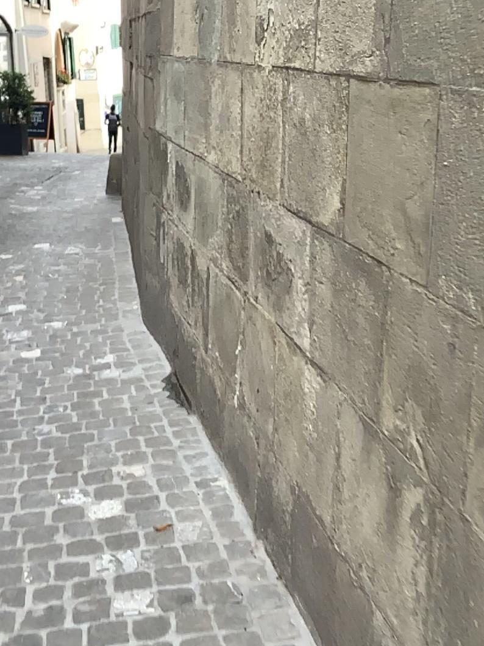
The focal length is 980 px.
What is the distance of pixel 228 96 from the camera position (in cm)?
307

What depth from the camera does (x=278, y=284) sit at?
104 inches

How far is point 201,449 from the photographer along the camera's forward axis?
3.57 m

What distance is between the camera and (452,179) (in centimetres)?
161

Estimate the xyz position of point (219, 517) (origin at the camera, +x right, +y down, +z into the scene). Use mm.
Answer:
(-70, 600, 3064)

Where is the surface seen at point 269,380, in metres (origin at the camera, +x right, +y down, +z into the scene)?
(0.08, 0.16, 2.75)

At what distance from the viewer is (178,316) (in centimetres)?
410

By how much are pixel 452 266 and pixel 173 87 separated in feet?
8.44

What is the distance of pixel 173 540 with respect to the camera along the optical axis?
9.64 feet

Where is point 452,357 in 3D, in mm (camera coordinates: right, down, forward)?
(346, 56, 1627)

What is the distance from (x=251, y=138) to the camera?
2849mm

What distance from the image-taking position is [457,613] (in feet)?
5.43

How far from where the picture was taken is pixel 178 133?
12.8 ft
